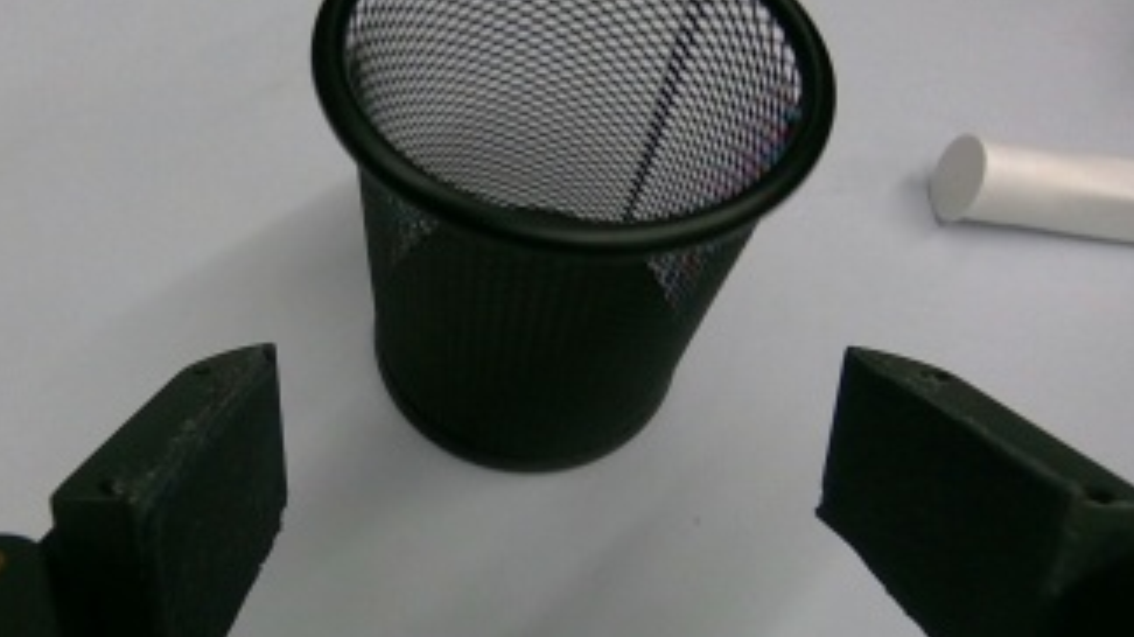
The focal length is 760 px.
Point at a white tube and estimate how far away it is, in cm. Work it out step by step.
Position in the image: (1125, 201)
Edges: (1078, 233), (1086, 160)
Apparent size = sqrt((1086 - 1078)**2 + (233 - 160)**2) = 73 px
Physical size ~ 2.2 cm
Distance from the camera = focal length * physical size / apparent size = 760 * 2.2 / 73 = 22.9 cm
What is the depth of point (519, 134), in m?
0.199
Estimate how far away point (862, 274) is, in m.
0.237
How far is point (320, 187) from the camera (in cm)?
24.8
